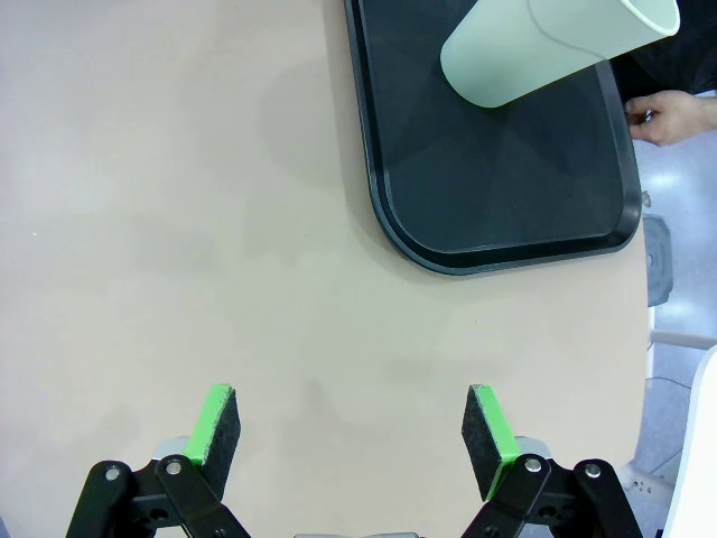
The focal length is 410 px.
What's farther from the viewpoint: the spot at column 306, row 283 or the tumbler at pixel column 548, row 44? The spot at column 306, row 283.
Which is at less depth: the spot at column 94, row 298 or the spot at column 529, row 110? The spot at column 94, row 298 is in front.
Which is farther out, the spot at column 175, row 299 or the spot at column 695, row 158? It's the spot at column 695, row 158.
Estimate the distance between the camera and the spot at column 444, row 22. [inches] Around 10.7 in.
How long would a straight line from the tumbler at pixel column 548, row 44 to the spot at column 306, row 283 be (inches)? approx 8.0 in
